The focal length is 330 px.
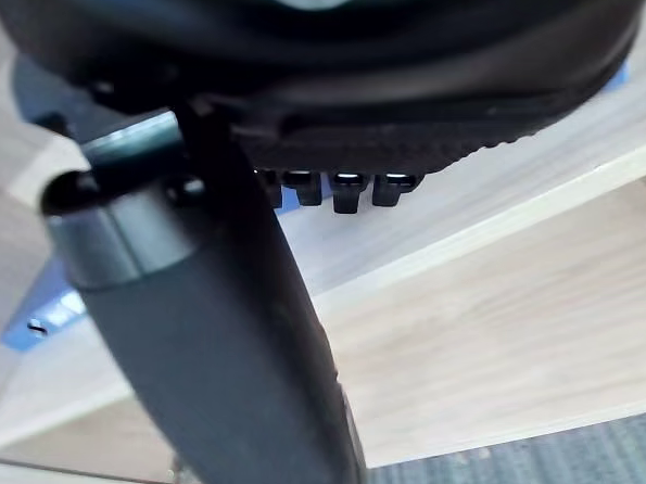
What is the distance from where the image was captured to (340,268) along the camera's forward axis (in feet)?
0.612

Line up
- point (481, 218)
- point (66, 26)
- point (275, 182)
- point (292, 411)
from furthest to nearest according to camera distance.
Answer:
point (481, 218)
point (275, 182)
point (292, 411)
point (66, 26)

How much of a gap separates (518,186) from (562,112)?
0.306ft

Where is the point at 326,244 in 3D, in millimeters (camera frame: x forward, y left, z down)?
(201, -2, 2)

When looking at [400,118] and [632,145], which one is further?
[632,145]

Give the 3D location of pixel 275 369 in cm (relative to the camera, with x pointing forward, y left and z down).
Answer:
(6.1, 0.9, 2.4)

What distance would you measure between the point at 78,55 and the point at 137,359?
1.80 inches

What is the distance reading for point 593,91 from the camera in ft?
0.198

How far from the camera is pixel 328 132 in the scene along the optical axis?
0.066 m

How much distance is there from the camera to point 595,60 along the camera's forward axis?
0.054m

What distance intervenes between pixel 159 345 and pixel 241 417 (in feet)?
0.068

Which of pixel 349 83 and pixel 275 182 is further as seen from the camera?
pixel 275 182

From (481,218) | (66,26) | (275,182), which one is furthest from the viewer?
(481,218)

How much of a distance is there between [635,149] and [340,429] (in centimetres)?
14.9

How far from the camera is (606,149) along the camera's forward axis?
0.129m

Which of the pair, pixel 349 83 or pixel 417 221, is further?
pixel 417 221

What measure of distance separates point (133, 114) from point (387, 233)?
144mm

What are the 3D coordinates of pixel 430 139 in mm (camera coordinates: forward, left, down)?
(69, -23, -22)

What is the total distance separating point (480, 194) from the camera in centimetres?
15.5

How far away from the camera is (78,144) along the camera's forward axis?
4.9 centimetres

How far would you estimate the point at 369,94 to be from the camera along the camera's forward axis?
0.056m

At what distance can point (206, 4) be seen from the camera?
42 millimetres

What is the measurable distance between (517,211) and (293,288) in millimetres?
123
